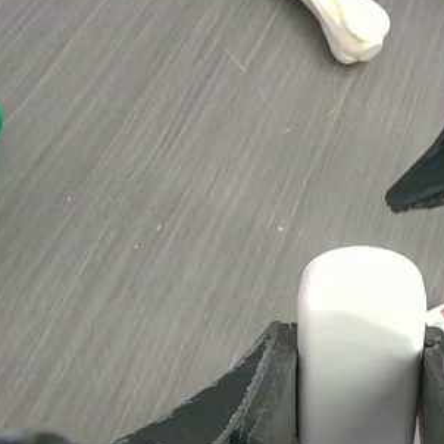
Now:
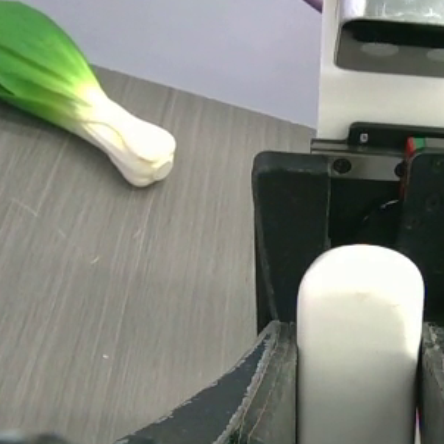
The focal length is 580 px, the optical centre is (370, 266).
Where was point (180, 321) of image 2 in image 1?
[353, 211]
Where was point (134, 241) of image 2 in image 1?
[327, 119]
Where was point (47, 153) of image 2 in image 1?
[264, 8]
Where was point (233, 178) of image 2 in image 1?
[434, 74]
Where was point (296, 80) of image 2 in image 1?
out of view
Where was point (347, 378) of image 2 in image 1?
moved
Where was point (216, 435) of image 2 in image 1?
on the gripper
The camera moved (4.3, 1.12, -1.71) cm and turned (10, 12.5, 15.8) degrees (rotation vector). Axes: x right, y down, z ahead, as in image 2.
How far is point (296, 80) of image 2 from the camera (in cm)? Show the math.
Same point in image 1: out of view, so can't triangulate
Depth by eye ≈ 73.8 cm
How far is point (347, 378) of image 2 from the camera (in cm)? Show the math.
Same point in image 1: it moved, so can't triangulate
Depth by eye ≈ 12.7 cm
